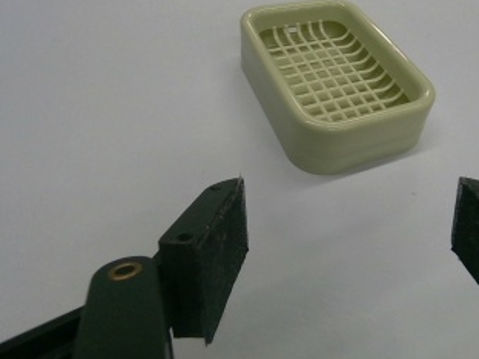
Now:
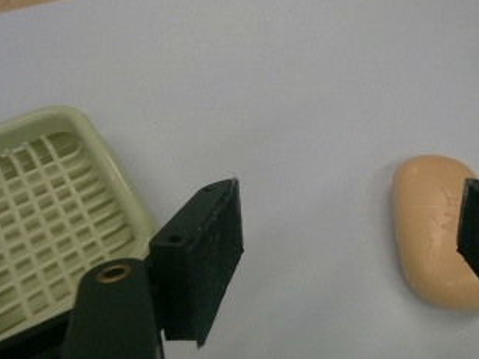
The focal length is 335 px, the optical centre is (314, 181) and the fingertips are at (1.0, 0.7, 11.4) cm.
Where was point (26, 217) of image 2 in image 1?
[304, 71]
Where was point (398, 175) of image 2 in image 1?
out of view
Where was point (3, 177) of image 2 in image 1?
[282, 44]
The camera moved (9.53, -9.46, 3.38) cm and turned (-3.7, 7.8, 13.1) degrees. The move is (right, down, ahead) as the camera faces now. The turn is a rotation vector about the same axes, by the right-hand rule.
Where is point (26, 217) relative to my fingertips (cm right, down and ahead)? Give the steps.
In image 1: (304, 71)
Lens distortion: small
Corrected for the turn = (304, 71) rotated by (3.7, -7.8, -13.1) degrees = (229, 55)
Shift in x = 229 − 26 = 203 px
Pixels from centre = 229 − 314 = -85 px
Depth = (focal length × move right − pixels from centre × move ahead) ÷ shift = (335 × 9.53 − (-85) × 3.38) ÷ 203 = (3192.55 − (-287.3)) ÷ 203 = 3479.85 ÷ 203 = 17.1 cm
Right of the camera ≈ -14.9 cm
Down from the camera ≈ 1.9 cm
From the fingertips = (right, down, depth) − fingertips = (-14.9, 1.9, 17.1) − (1.0, 0.7, 11.4) = (-15.9, 1.2, 5.7) cm
Would closing now pinch that exact spot? no
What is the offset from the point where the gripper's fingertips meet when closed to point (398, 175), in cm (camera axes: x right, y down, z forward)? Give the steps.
In image 1: out of view, so can't triangulate
Depth by eye ≈ 19.9 cm
Right of the camera = (x − centre x) × depth ÷ focal length = (398 − 314) × 19.9 ÷ 335 = 5.0 cm
Down from the camera = (y − centre y) × depth ÷ focal length = (175 − 181) × 19.9 ÷ 335 = -0.4 cm
From the fingertips = (right, down, depth) − fingertips = (5.0, -0.4, 19.9) − (1.0, 0.7, 11.4) = (4.0, -1.1, 8.5) cm
Would closing now pinch that exact spot? no
